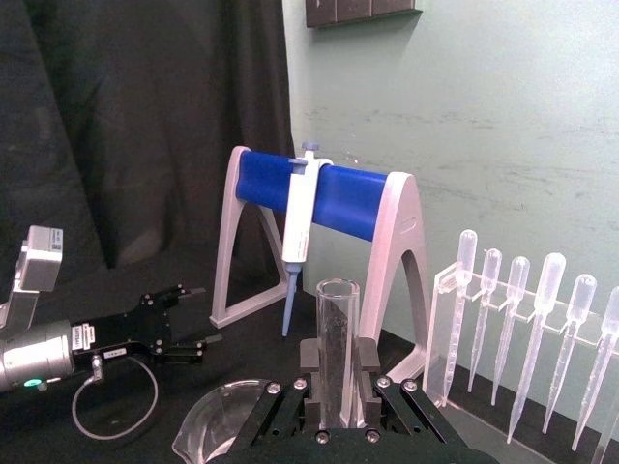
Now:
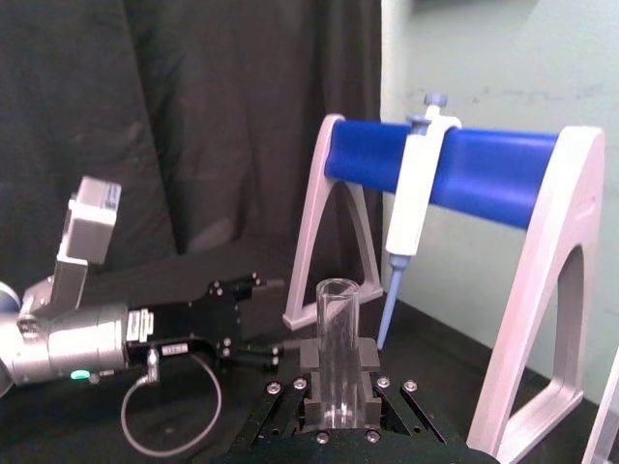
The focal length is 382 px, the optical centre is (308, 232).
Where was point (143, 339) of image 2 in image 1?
[87, 347]
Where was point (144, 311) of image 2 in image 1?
[85, 325]
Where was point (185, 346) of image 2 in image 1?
[123, 350]
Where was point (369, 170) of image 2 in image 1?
[270, 194]
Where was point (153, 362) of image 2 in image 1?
[97, 365]
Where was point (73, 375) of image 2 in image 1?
[26, 384]
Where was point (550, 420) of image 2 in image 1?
[411, 374]
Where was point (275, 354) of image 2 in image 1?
[199, 348]
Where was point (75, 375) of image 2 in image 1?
[29, 383]
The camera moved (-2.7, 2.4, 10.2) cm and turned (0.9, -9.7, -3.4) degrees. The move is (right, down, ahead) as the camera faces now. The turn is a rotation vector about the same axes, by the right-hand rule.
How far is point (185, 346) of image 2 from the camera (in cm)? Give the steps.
Match in image 1: (123, 350)
Lens distortion: small
Corrected for the turn = (123, 350) rotated by (-0.9, 9.7, 3.4) degrees = (191, 340)
Disparity in x = 191 - 185 = 6 px, too small to triangulate
Depth by eye ≈ 33.3 cm
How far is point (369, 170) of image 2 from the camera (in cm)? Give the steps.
Match in image 1: (270, 194)
Lens distortion: small
Corrected for the turn = (270, 194) rotated by (-0.9, 9.7, 3.4) degrees = (337, 200)
Disparity in x = 337 - 369 = -32 px
Pixels from centre = 337 - 308 = 29 px
Depth = (focal length · move right - pixels from centre · move ahead) / disparity = (382 · (-2.7) - 29 · 10.2) / (-32) = (-1031.4 - 295.8) / (-32) = -1327.2 / (-32) = 41.5 cm
